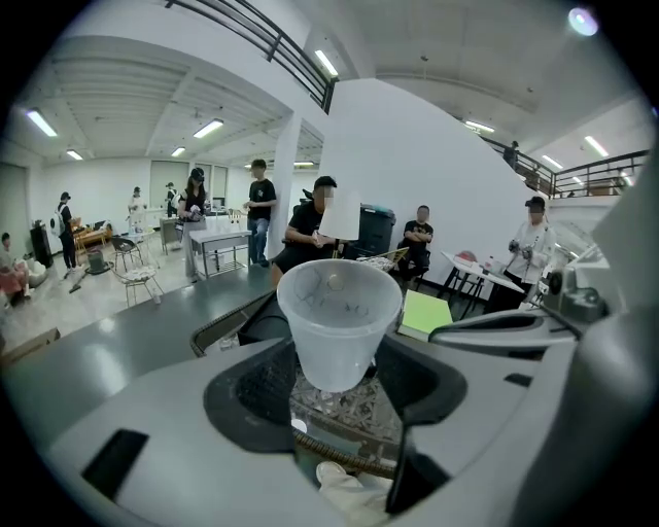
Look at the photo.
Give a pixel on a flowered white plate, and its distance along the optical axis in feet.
not in frame

Please report the distance between the lens and the cup.
approx. 0.3 ft

What's the distance from my viewpoint to pixel (250, 264)?
approx. 7.2 ft

